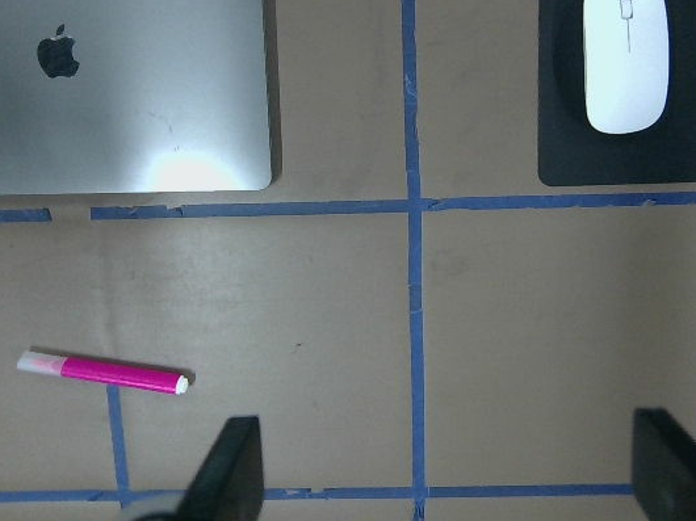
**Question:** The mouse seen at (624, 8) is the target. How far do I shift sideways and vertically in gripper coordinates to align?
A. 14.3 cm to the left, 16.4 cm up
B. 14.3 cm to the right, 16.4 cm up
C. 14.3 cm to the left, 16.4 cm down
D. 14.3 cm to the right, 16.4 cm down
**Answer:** B.

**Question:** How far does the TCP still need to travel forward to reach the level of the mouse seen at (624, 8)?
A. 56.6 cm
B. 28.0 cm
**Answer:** B.

